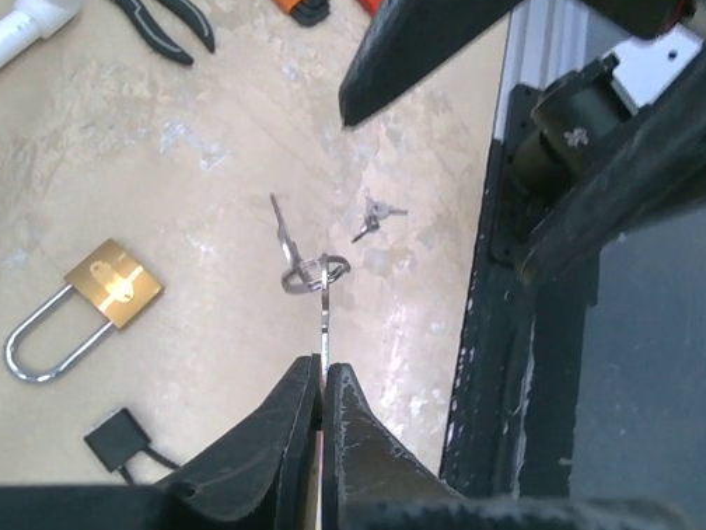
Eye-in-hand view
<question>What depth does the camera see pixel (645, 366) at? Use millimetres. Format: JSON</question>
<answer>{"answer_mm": 549}</answer>
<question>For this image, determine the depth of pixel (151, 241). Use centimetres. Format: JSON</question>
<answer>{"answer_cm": 47.6}</answer>
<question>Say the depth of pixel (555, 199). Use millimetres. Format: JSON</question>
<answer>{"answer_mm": 547}</answer>
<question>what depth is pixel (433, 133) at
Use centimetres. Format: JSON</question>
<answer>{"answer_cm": 58.0}</answer>
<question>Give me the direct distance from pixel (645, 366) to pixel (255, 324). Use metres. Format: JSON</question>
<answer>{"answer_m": 0.357}</answer>
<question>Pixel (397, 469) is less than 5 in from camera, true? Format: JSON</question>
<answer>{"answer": true}</answer>
